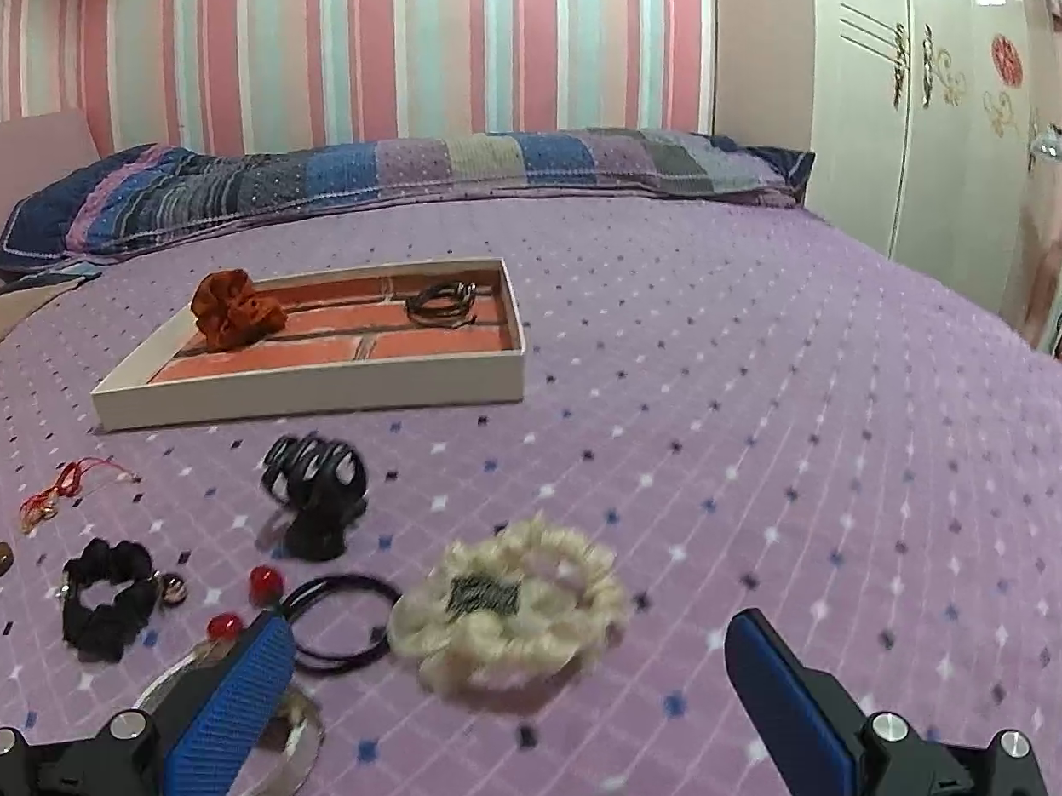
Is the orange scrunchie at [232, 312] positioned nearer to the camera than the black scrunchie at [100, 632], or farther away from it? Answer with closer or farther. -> farther
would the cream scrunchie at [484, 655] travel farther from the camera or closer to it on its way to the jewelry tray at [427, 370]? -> farther
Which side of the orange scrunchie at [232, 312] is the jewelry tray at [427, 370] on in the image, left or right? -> right
